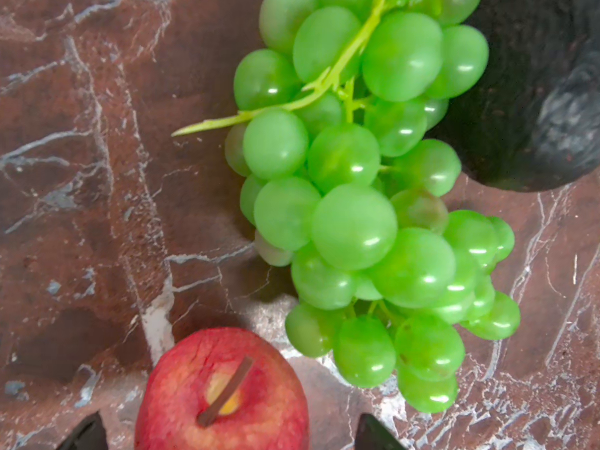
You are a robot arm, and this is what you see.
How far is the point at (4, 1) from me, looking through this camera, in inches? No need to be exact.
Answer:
3 in
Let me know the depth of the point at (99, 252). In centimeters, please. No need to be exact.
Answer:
11 cm
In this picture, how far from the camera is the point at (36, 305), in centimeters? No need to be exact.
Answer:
10 cm
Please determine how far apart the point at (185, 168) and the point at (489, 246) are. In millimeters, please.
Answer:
102 mm
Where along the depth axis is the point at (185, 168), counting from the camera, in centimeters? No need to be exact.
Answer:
12 cm
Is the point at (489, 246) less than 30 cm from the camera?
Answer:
yes
